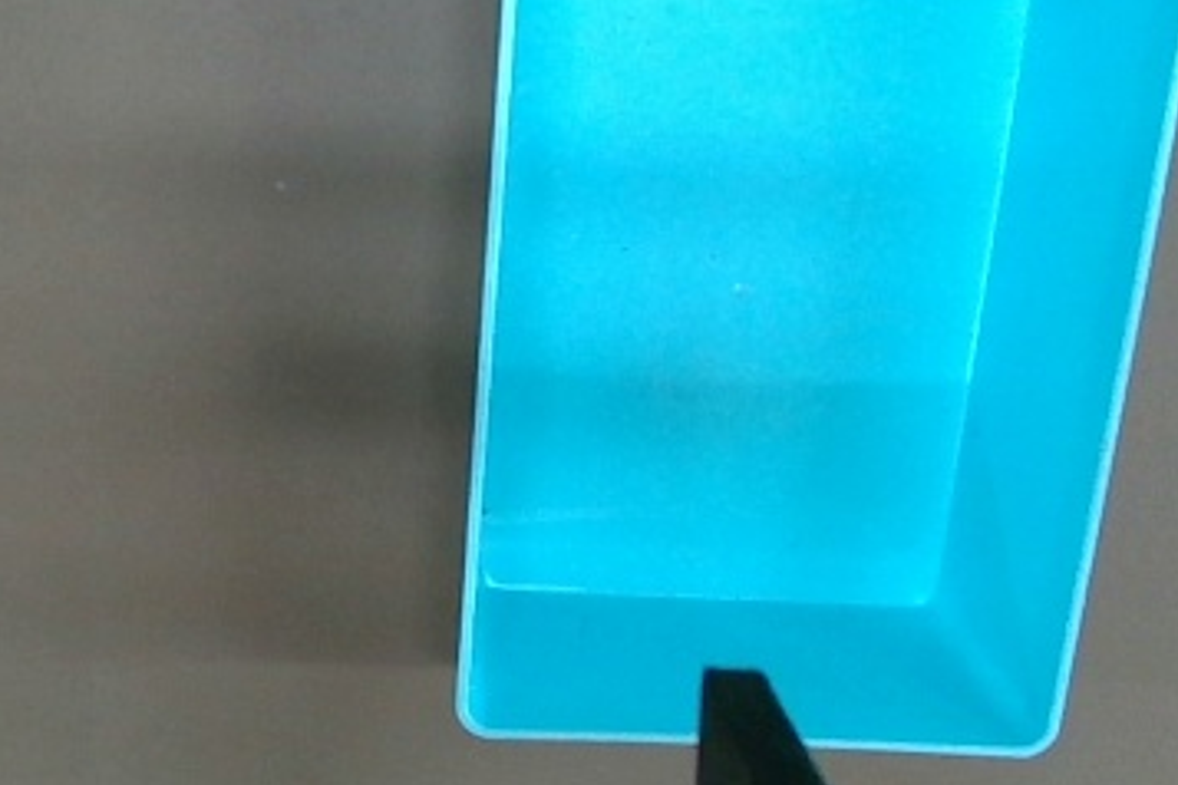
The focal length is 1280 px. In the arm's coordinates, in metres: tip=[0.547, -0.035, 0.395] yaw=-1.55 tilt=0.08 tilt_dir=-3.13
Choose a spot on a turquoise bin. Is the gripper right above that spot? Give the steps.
Turquoise bin: pixel (833, 173)
Spot straight below the gripper: (386, 193)
Gap right in the picture ≈ 0.193 m
Gap up in the picture ≈ 0.007 m
Picture right, in the arm's axes = (cos(yaw), sin(yaw)) = (cos(-1.55), sin(-1.55)) = (0.021, -1.000)
Picture up, in the arm's axes = (-sin(yaw), cos(yaw)) = (1.000, 0.021)
Move = gap right * picture right + gap up * picture up = 0.193 * (0.021, -1.000) + 0.007 * (1.000, 0.021) = (0.011, -0.193) m
Target = tip + move = (0.547, -0.035) + (0.011, -0.193) = (0.558, -0.228) m
Length of the move = sqrt(0.011^2 + (-0.193)^2) = 0.193 m
Lined up (within 0.02 m)? 0.193 >= 0.02, so no
